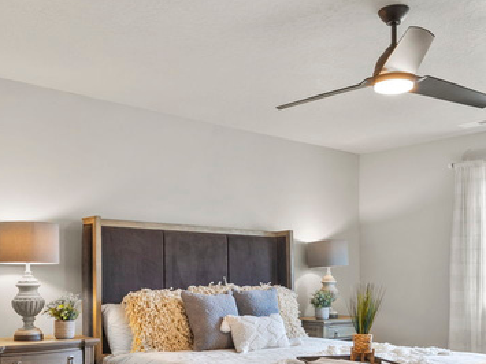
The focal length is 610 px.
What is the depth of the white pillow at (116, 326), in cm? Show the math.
Edges: (111, 303), (122, 354)
Actual span ≈ 37.0 cm
Apparent span = √((122 − 111)² + (354 − 303)²) = 52 px
Distance from the camera = focal length × actual span / apparent span = 610 × 37.0 / 52 = 434.0 cm
